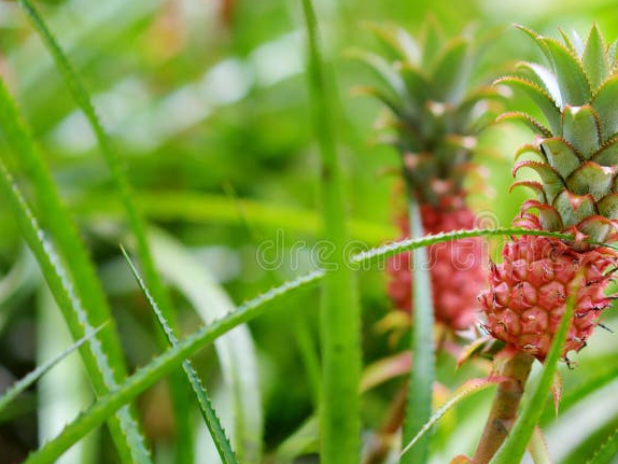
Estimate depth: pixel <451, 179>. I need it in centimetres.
62.0
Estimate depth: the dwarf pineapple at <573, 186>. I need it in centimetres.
47.2
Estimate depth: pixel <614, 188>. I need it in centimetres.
47.5
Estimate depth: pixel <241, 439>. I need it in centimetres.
58.0
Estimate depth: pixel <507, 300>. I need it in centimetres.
48.1
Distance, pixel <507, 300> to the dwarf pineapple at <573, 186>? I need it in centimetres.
5.8
